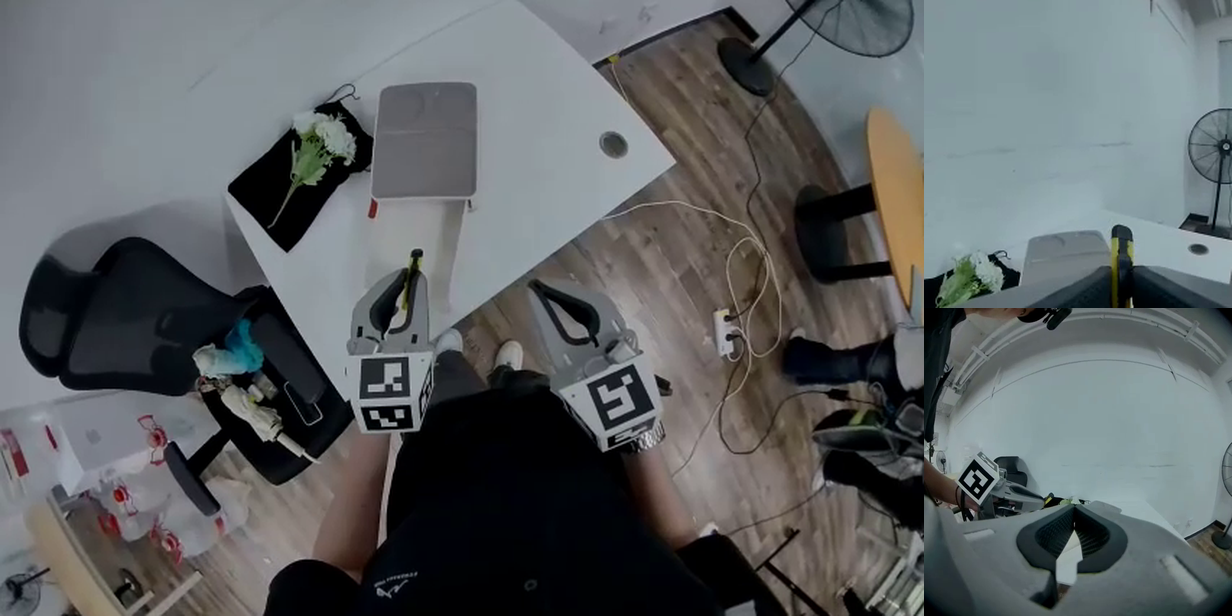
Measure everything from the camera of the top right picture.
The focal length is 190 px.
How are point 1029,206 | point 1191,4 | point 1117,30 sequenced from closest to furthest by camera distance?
point 1029,206 → point 1117,30 → point 1191,4

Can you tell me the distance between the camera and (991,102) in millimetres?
579

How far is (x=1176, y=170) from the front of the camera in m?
1.709

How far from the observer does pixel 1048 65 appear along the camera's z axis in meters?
0.712

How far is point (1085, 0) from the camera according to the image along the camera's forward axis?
31.46 inches

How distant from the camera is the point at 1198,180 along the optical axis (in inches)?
86.72

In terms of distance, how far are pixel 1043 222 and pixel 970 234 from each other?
0.902 feet

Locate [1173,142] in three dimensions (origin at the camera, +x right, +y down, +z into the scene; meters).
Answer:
(0.873, -0.118, 1.625)

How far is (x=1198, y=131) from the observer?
1.889 metres

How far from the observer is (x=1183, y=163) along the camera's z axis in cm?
182.9

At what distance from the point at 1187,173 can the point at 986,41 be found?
220.7 centimetres

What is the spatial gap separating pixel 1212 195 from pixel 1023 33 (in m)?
2.614

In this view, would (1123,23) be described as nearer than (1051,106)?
No

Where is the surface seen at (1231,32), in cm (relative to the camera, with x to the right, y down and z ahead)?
(190.6, -168.3, 181.4)

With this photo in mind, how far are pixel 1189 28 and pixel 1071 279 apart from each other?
279.2cm

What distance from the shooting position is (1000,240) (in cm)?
60.4

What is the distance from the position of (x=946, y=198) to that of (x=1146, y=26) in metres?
1.526

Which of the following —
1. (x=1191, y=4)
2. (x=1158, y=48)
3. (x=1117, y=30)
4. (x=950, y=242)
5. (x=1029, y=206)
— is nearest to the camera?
(x=950, y=242)

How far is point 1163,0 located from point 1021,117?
1.745m

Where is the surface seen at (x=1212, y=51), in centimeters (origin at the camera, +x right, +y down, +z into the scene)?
(171.7, -143.6, 203.7)

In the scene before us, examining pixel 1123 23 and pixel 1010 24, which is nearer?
pixel 1010 24

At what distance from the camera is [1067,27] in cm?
75.2

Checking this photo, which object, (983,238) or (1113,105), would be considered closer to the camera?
(983,238)
